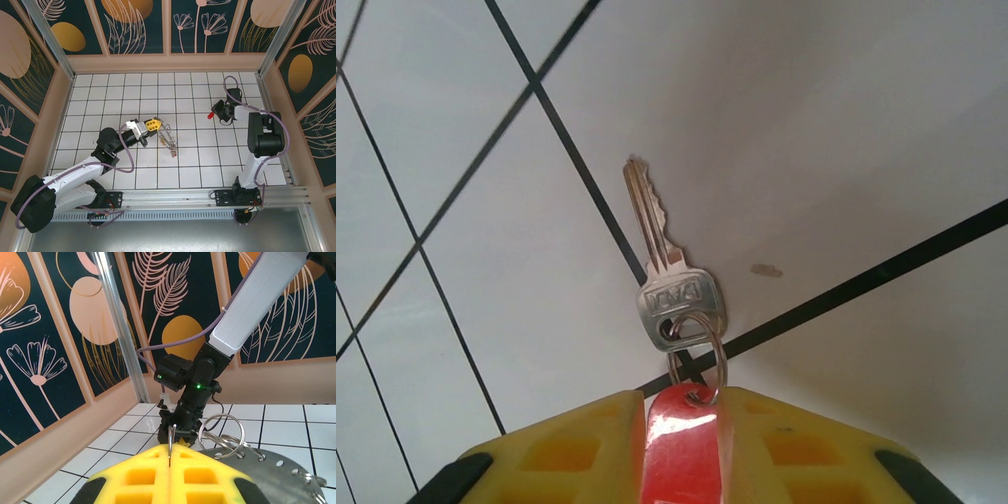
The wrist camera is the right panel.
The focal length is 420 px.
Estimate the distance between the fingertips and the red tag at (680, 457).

2.5 cm from the fingertips.

